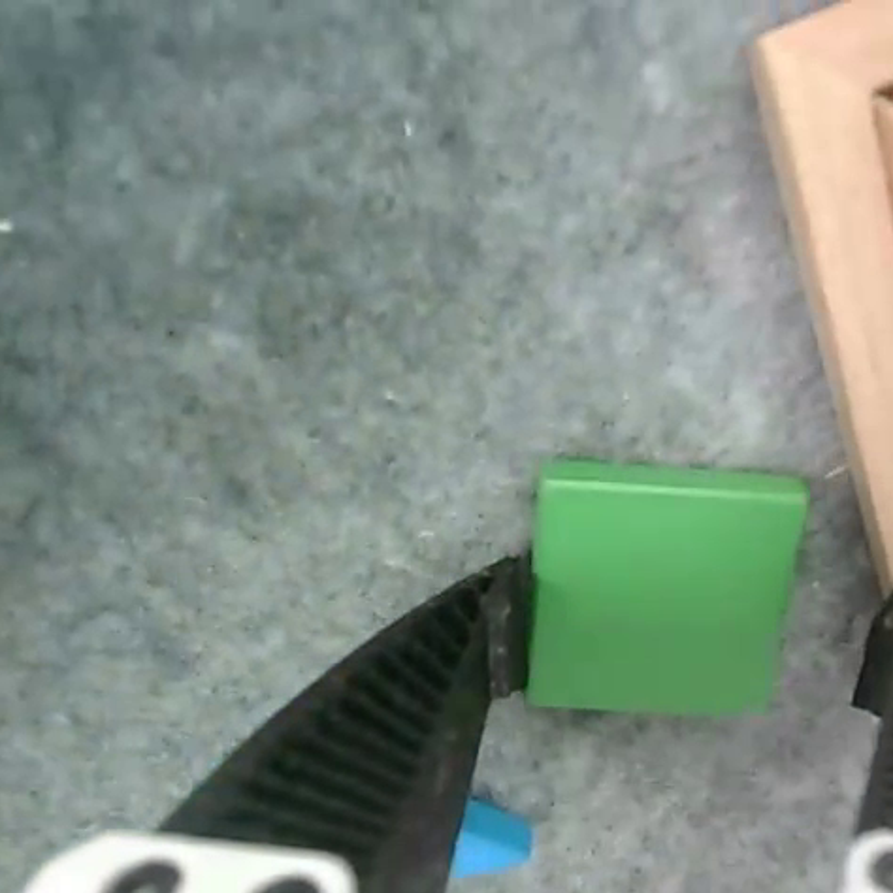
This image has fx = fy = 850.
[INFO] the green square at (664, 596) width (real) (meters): 0.037
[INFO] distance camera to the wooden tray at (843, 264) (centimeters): 10.7
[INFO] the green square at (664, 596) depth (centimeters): 12.4
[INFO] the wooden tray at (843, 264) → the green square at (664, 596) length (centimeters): 5.2
